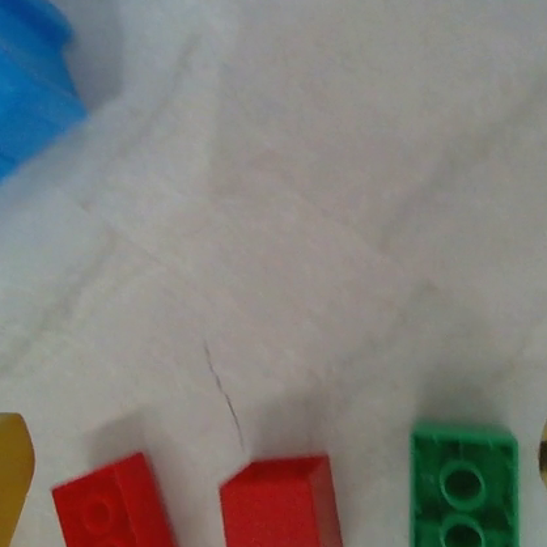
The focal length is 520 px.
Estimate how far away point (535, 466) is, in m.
0.171
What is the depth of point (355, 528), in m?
0.185
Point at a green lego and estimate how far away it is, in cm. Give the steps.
Location: (463, 466)
Opposite edges: (411, 490), (517, 490)
Size in the image = 517 - 411 = 106 px
Real size ≈ 3.2 cm
Depth = focal length * real size / size in the image = 520 * 3.2 / 106 = 15.7 cm
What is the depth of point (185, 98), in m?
0.230
